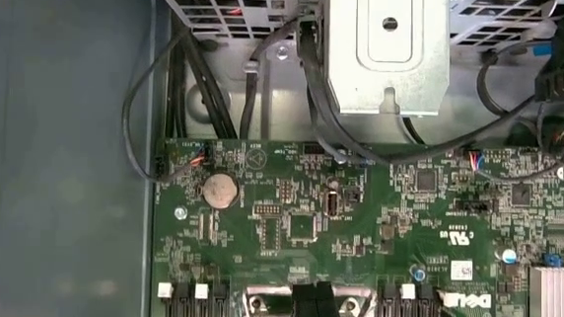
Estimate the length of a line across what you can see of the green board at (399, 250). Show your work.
Physical size ~ 22.8 cm
Edges: (154, 221), (534, 266)
Apparent size = sqrt((534 - 154)**2 + (266 - 221)**2) = 383 px
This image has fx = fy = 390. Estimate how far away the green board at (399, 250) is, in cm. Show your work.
Depth = focal length * physical size / apparent size = 390 * 22.8 / 383 = 23.2 cm
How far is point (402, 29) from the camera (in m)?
0.155
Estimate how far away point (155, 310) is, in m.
0.228
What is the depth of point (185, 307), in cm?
22.6
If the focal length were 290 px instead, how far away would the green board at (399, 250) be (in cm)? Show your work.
Depth = focal length * physical size / apparent size = 290 * 22.8 / 383 = 17.3 cm
